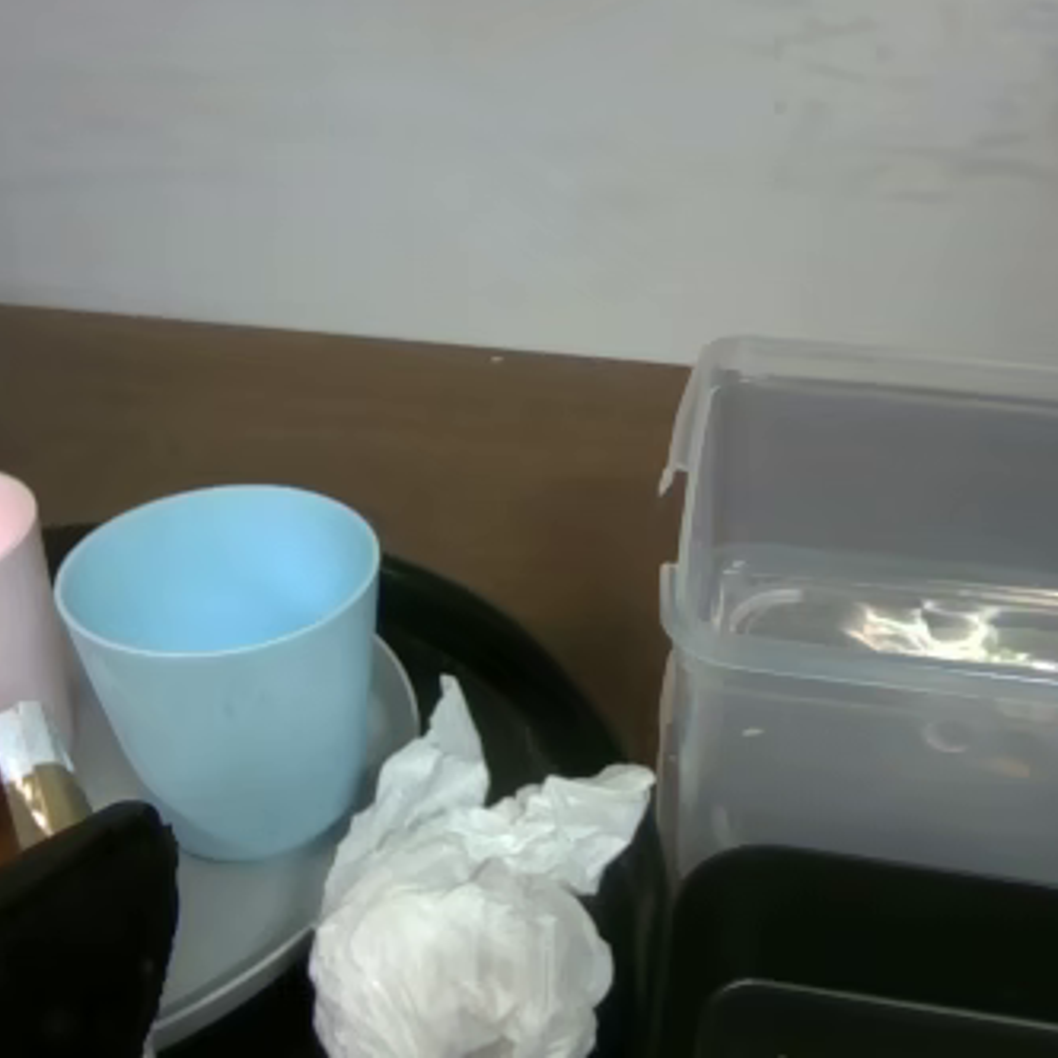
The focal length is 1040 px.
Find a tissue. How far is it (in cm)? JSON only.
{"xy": [457, 948], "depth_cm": 22.4}
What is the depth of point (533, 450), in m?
0.520
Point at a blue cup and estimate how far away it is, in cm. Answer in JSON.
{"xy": [215, 591], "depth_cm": 29.1}
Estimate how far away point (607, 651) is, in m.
0.387
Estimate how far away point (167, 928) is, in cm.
9.4
